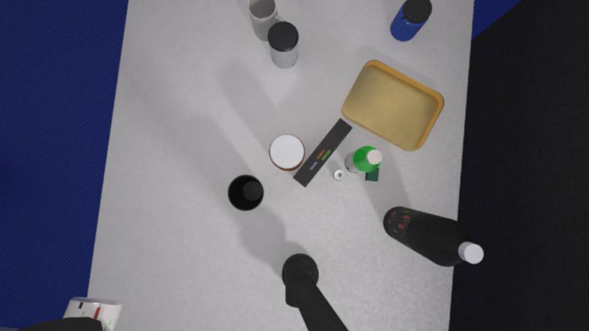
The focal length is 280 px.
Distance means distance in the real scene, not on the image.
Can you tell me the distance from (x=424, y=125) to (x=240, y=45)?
1.797 ft

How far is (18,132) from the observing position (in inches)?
56.36

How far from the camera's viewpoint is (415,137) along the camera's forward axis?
75.6 cm

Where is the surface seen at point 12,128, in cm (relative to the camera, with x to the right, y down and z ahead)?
(-143.5, -18.9, 143.3)

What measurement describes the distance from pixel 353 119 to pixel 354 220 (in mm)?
266

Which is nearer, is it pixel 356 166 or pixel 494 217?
pixel 356 166

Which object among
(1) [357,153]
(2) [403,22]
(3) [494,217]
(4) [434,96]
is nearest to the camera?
(1) [357,153]

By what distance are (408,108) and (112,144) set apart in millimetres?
807

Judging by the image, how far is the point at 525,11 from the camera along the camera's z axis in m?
0.784

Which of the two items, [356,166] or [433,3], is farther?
[433,3]

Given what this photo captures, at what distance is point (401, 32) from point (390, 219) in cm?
48.0

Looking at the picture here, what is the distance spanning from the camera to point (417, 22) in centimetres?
67.5

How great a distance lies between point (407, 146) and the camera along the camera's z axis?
755 mm

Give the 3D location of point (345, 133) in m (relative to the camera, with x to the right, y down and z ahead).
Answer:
(0.122, -0.076, 0.672)

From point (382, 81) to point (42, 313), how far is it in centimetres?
187.3

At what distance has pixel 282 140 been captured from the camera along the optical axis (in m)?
0.635

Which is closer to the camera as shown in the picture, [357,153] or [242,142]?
[357,153]

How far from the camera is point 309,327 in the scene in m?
0.453

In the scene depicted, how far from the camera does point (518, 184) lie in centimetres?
74.4

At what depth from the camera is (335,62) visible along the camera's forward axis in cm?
77.0

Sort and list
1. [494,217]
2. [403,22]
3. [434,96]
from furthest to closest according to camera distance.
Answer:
1. [494,217]
2. [434,96]
3. [403,22]

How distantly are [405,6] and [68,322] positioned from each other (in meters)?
0.808

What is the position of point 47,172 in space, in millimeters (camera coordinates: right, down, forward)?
(-1251, 35, 1421)
